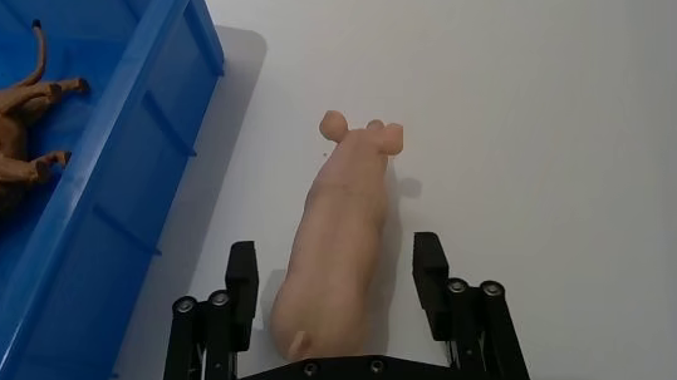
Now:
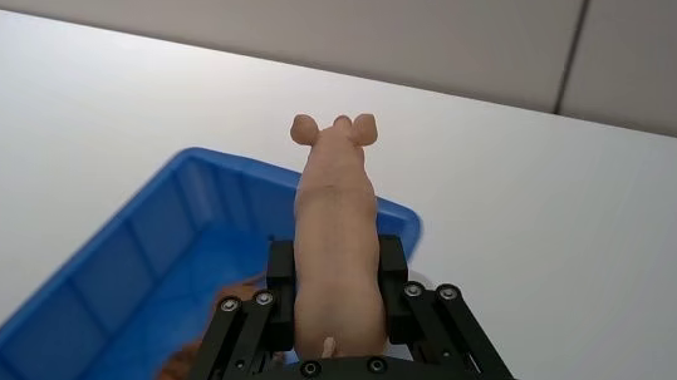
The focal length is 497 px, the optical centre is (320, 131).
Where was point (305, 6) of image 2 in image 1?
out of view
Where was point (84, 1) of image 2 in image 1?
out of view
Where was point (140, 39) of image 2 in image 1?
out of view
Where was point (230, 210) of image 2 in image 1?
out of view
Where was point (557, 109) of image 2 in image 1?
out of view
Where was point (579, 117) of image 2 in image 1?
out of view
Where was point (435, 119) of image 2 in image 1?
out of view
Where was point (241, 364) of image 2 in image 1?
on the gripper
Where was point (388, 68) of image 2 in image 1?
out of view
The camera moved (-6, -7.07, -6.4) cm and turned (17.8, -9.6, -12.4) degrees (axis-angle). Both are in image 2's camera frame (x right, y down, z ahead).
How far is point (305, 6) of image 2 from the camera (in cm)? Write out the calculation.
In image 1: out of view, so can't triangulate
Estimated depth ≈ 51.7 cm
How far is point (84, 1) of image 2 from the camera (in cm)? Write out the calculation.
In image 1: out of view, so can't triangulate
Estimated depth ≈ 65.9 cm
